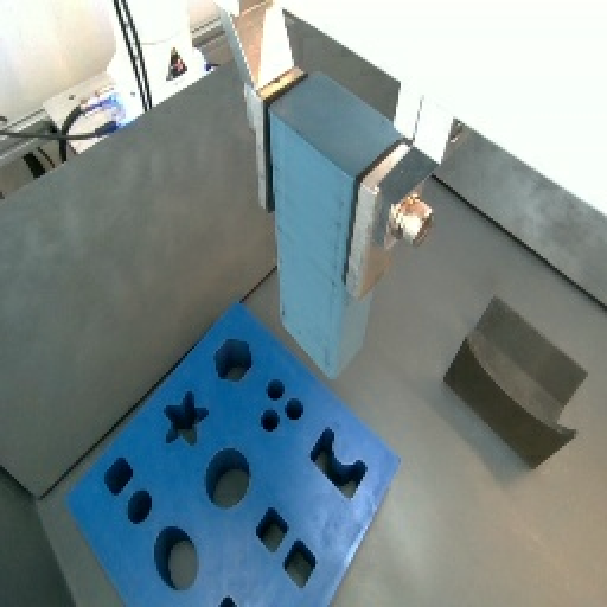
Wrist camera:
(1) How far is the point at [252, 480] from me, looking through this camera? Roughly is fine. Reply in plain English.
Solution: Maybe 348 mm.
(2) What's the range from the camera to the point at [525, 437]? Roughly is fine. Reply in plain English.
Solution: Roughly 392 mm from the viewpoint.
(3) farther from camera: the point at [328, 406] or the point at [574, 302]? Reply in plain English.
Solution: The farther one is the point at [574, 302].
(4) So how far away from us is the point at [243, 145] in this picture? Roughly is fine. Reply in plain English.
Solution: It's roughly 476 mm from the lens.
